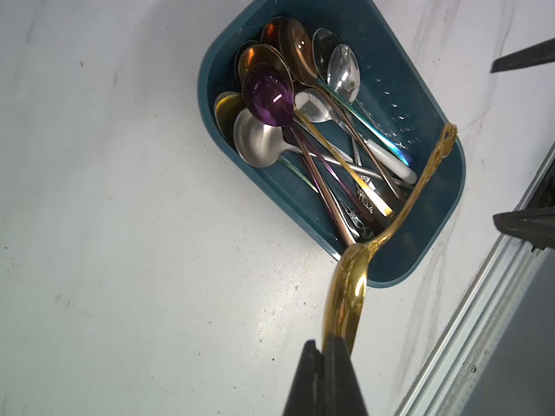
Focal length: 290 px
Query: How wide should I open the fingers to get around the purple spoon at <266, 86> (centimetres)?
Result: About 3.9 cm
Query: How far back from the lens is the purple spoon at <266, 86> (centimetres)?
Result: About 21.6 cm
